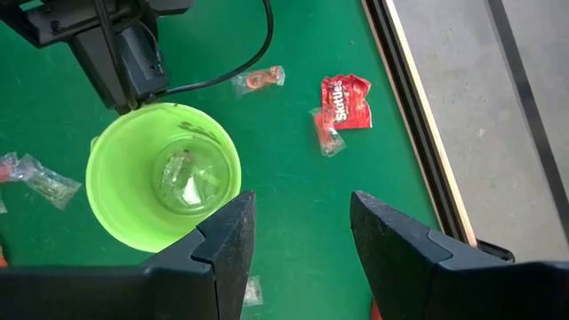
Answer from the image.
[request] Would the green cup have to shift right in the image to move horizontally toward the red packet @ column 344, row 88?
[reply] Yes
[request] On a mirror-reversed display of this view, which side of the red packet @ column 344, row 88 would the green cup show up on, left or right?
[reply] Right
